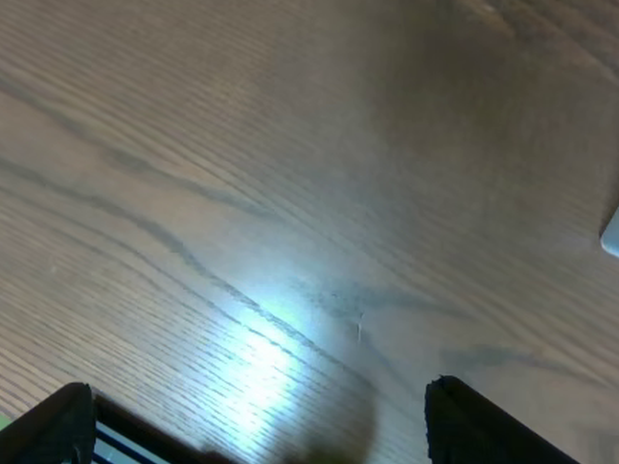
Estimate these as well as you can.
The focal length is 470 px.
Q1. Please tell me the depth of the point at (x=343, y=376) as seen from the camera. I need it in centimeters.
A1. 34.8 cm

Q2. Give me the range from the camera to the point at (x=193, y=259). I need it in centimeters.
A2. 35.1 cm

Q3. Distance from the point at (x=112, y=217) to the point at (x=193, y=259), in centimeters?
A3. 7.3 cm

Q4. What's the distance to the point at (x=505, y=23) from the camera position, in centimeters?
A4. 31.7 cm

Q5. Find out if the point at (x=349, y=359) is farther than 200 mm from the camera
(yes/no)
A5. yes

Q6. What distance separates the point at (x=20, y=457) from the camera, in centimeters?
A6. 6.3 cm

